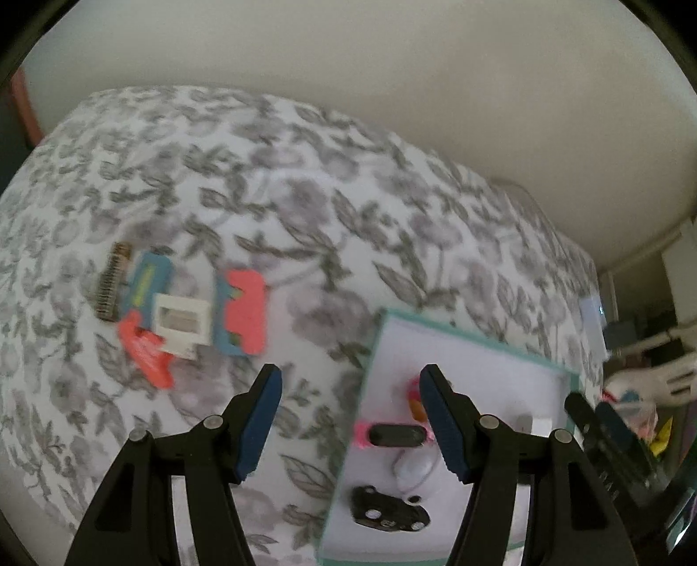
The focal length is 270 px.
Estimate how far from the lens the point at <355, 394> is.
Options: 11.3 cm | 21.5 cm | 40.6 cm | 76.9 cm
21.5 cm

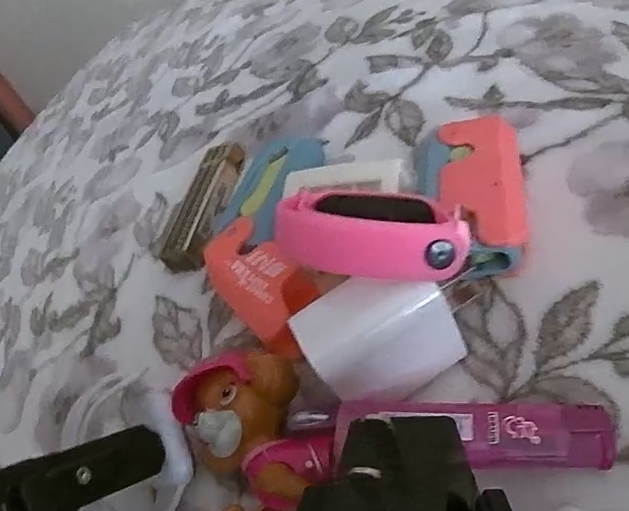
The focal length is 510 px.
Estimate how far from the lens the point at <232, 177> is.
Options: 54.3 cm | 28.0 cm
28.0 cm

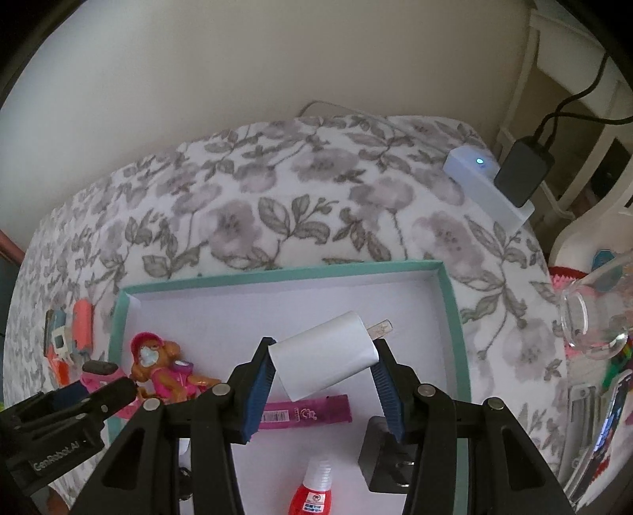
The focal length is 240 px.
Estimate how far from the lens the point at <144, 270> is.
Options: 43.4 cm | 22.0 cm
22.0 cm

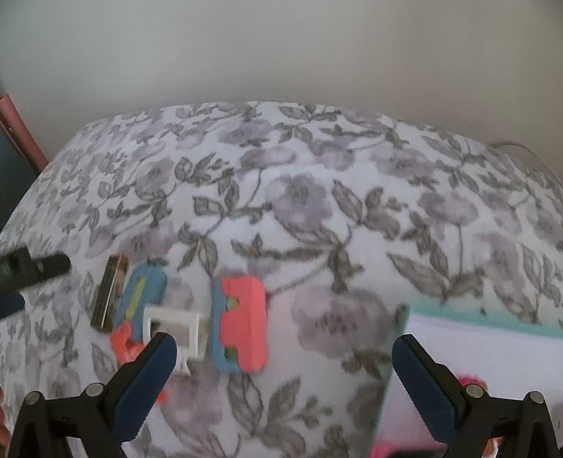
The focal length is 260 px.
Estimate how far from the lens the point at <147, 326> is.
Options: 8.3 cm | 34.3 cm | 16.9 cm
16.9 cm

